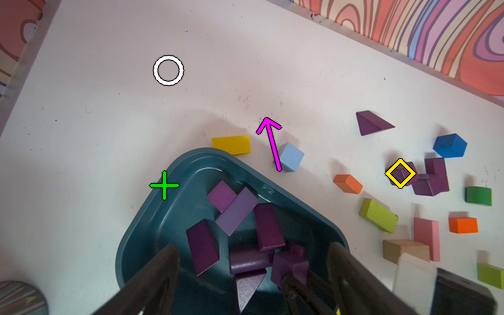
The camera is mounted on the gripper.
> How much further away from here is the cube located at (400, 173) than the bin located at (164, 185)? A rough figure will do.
11 cm
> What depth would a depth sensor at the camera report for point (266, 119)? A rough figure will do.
28 cm
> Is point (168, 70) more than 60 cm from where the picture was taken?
No
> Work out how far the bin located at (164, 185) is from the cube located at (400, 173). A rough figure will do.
36 cm
